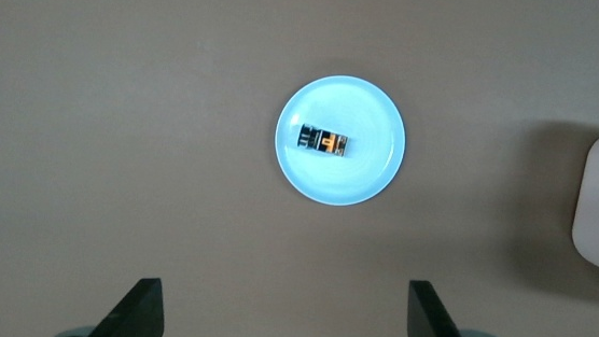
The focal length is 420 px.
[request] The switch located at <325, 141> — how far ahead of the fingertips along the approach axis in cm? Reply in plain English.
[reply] Looking down the gripper's axis, the fingertips are behind the switch located at <325, 141> by 42.3 centimetres.
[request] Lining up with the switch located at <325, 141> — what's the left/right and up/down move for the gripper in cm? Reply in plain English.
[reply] To aim the arm at the switch located at <325, 141>, jog it 2.9 centimetres right and 3.1 centimetres up.
